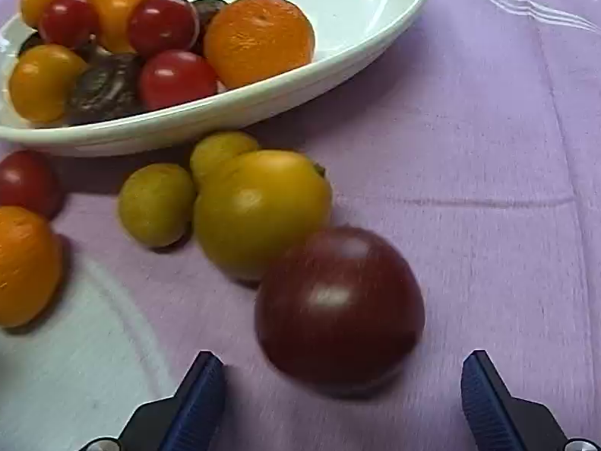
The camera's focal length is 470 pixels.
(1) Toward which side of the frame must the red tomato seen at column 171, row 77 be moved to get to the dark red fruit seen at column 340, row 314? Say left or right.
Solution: Right.
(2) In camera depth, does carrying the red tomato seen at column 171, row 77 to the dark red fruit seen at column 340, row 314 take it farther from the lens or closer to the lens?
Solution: Closer.
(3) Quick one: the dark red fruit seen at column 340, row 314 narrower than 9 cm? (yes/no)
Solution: Yes.
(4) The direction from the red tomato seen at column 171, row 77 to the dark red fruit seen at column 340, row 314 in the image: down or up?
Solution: Down.
